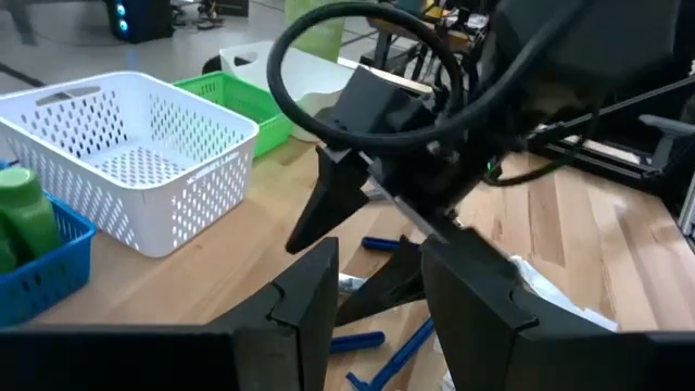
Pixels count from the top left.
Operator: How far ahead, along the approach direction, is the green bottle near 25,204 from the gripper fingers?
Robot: About 0.105 m along the axis.
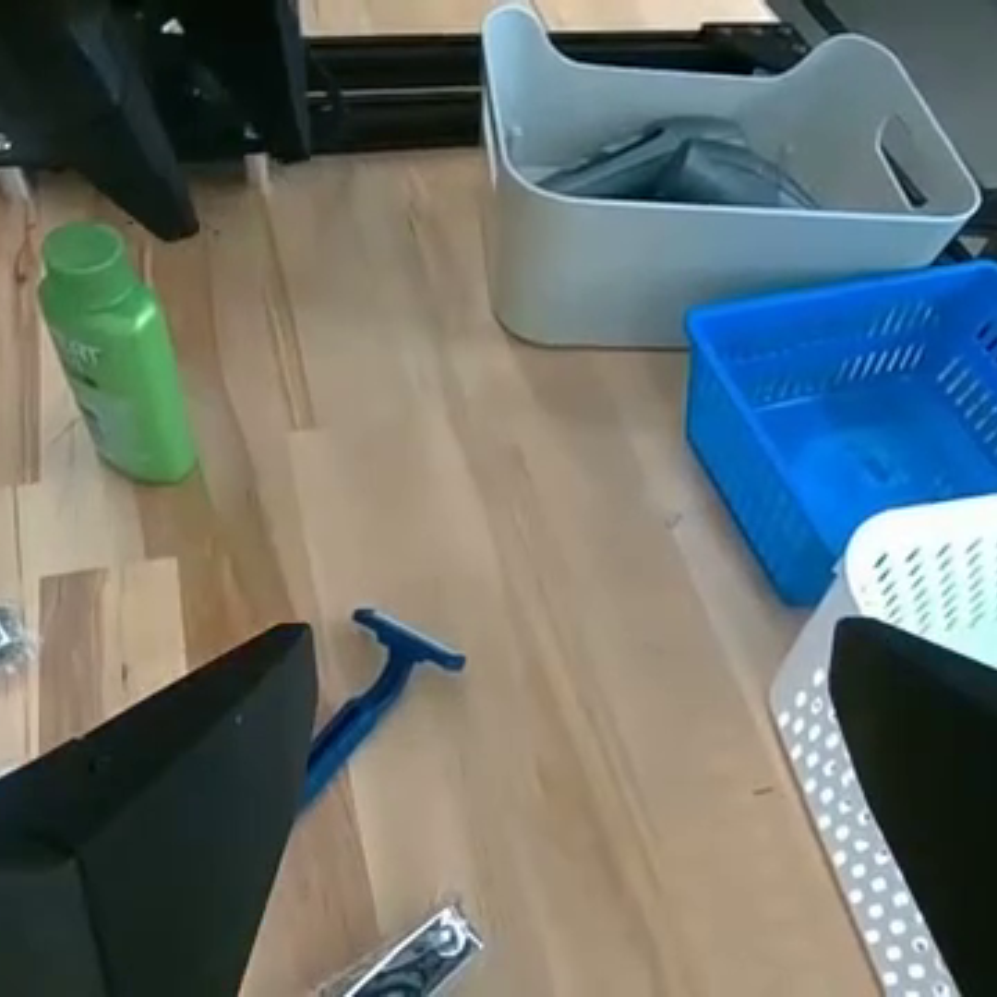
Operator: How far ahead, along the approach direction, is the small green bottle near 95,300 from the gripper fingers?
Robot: About 0.163 m along the axis.
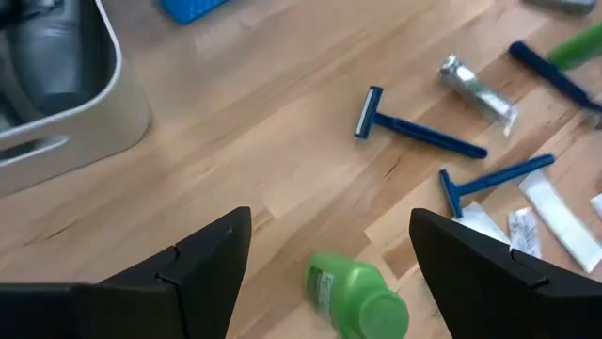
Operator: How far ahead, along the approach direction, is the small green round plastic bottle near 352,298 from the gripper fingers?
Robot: About 0.006 m along the axis.
